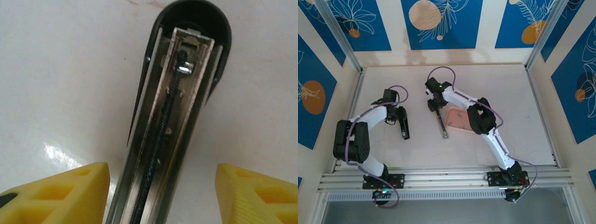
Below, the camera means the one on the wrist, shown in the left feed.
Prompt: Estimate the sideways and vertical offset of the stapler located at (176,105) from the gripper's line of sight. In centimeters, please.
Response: right by 0.5 / up by 3.7

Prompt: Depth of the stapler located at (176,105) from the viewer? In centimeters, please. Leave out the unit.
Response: 7.4

